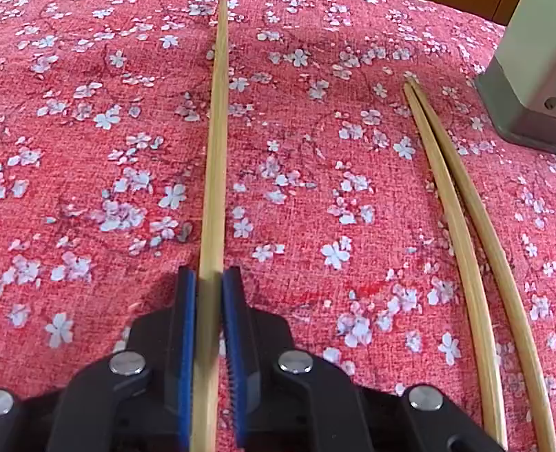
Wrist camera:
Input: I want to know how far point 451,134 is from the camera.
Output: roughly 19.7 cm
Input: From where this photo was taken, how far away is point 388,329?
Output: roughly 13.4 cm
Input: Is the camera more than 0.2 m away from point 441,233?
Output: nope
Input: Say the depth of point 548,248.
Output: roughly 16.8 cm
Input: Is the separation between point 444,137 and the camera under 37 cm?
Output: yep
